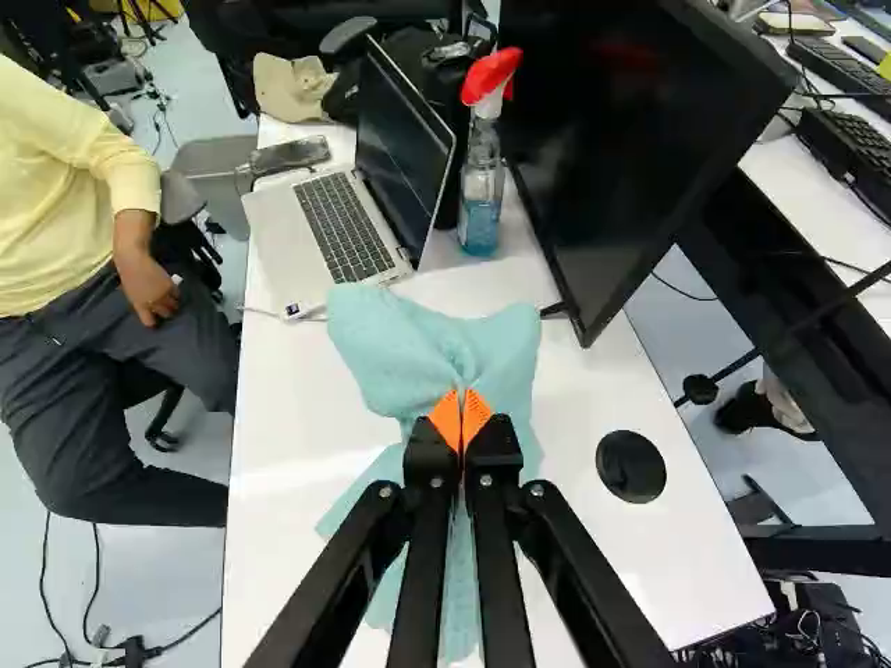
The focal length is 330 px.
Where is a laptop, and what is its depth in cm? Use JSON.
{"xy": [351, 223], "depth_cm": 60.1}
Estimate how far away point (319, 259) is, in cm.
56.6
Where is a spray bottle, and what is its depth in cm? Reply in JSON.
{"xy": [487, 84], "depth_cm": 37.4}
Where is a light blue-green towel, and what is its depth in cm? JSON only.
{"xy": [407, 354], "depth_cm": 19.7}
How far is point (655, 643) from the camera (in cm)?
7.8
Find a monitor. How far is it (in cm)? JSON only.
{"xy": [645, 96], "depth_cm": 26.9}
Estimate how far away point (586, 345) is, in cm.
45.1
